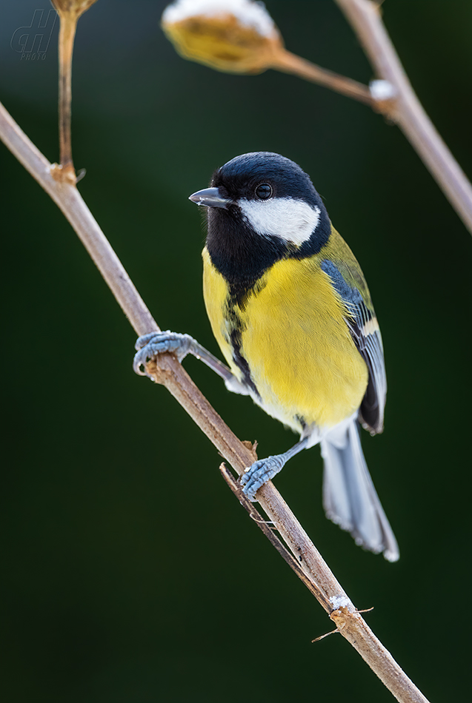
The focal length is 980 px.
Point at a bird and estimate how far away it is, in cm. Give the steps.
Position in the image: (290, 332)
Opposite edges: (234, 157), (388, 560)
Apparent size = sqrt((388 - 234)^2 + (560 - 157)^2) = 431 px
True size ≈ 12.9 cm
Distance = focal length * true size / apparent size = 980 * 12.9 / 431 = 29.3 cm
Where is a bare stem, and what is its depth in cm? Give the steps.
Position in the image: (66, 91)
Opposite edges: (66, 178), (67, 9)
Apparent size = sqrt((67 - 66)^2 + (178 - 9)^2) = 169 px
True size ≈ 4.1 cm
Distance = focal length * true size / apparent size = 980 * 4.1 / 169 = 23.8 cm
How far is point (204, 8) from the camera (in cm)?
25.3
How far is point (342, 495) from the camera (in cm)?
35.6
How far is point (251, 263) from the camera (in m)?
0.282
